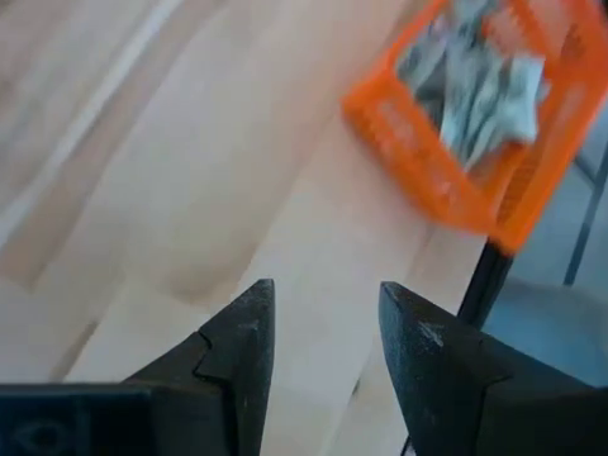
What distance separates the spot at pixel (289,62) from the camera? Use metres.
0.20 m.
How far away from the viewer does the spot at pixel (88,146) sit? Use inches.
6 in.
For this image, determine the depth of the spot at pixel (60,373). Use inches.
6 in.
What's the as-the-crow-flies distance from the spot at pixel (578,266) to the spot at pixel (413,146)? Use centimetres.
197 cm.
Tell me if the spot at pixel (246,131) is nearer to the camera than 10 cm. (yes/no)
No.
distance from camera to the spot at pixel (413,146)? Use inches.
8 in.
